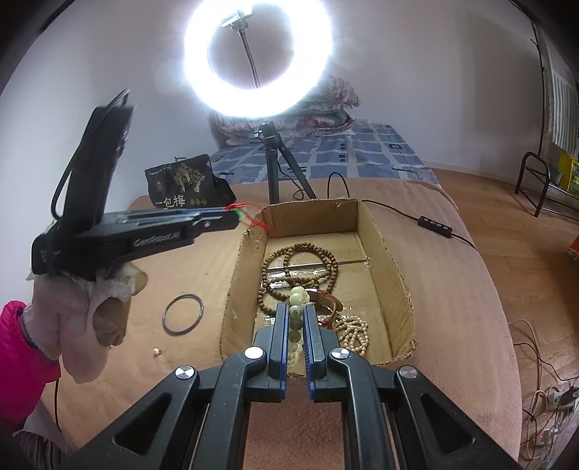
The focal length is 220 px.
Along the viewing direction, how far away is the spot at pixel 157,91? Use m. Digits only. 0.632
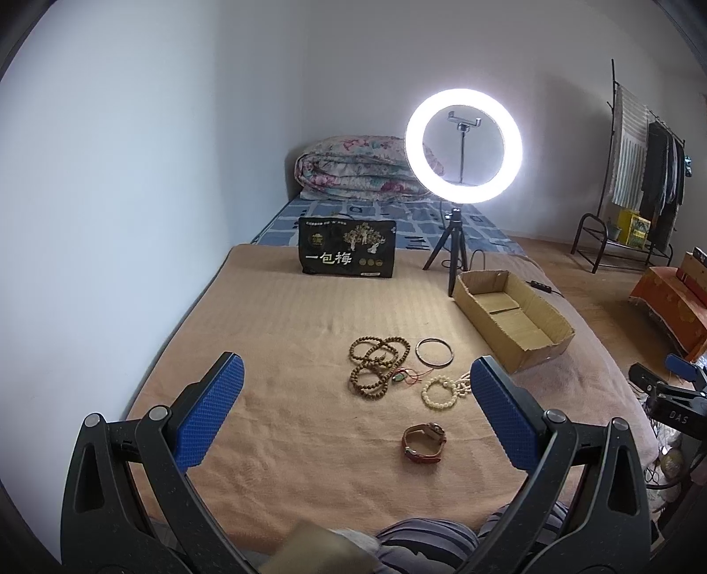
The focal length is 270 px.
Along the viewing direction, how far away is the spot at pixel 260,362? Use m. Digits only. 0.429
